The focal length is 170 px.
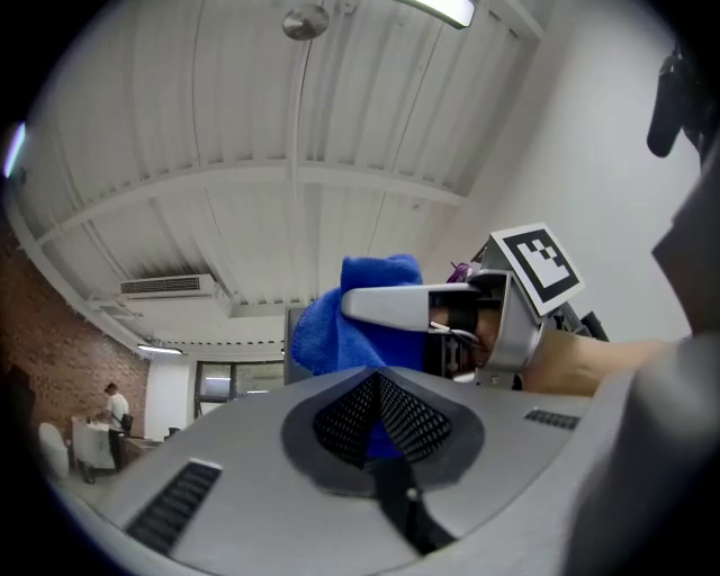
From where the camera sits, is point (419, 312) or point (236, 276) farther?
point (236, 276)

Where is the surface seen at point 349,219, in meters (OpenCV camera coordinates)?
(-0.141, -0.586, 1.446)

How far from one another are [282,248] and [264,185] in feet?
2.05

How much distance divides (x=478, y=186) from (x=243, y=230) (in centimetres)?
205.7

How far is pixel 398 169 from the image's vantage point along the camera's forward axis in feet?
3.80

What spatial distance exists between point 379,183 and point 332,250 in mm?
801

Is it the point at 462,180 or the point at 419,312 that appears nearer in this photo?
the point at 419,312

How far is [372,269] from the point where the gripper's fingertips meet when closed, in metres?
0.07

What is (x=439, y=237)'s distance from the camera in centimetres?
178.3

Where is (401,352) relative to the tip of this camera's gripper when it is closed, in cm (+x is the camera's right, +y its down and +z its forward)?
(2.0, 0.0, 1.8)

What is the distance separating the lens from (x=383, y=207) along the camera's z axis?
1.41 m

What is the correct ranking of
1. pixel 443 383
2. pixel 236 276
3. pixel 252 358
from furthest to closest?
pixel 252 358
pixel 236 276
pixel 443 383

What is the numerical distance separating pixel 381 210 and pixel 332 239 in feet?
1.75

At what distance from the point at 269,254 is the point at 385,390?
1.81m

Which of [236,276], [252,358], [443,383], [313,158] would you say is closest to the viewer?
[443,383]

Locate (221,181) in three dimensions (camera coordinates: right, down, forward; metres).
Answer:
(-0.977, -0.708, 0.836)

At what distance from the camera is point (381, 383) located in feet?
0.32

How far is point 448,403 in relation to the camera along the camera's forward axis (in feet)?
0.20

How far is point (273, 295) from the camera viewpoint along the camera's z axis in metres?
2.09

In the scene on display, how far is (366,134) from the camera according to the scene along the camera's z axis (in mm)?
920

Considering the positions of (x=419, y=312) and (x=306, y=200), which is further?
(x=306, y=200)

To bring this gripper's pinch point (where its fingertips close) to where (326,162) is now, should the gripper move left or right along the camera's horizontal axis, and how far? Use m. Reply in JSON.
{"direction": "left", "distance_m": 0.276}

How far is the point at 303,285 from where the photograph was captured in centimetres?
204.0

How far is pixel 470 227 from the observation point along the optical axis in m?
1.30

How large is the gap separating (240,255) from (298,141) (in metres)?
1.21

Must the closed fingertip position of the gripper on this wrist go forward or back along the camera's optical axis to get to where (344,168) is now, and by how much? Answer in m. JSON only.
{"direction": "forward", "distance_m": 0.922}

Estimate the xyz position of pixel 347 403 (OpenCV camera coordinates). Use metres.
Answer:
(-0.009, 0.060, 0.075)
